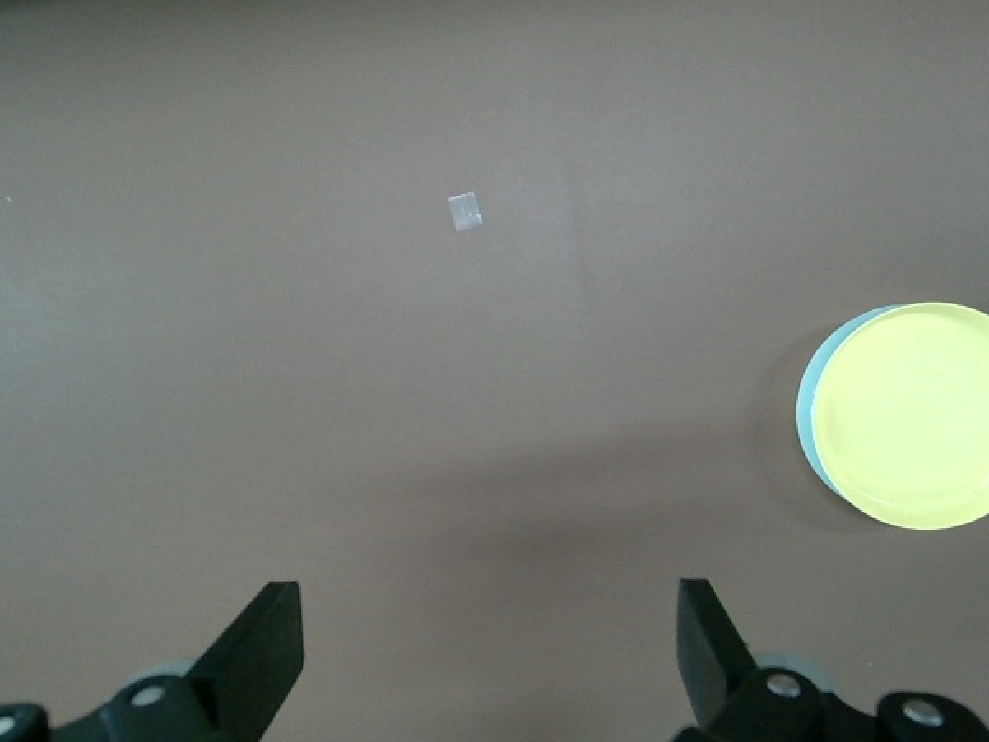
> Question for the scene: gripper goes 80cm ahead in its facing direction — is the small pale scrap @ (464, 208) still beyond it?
No
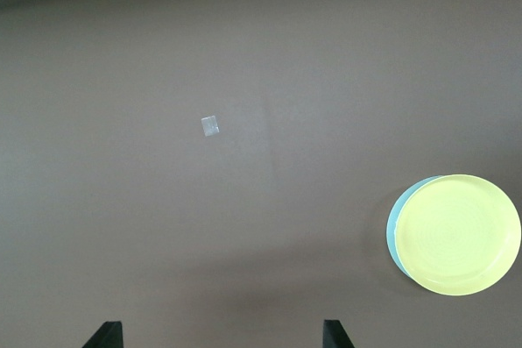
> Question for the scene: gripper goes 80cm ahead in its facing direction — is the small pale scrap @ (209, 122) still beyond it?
No
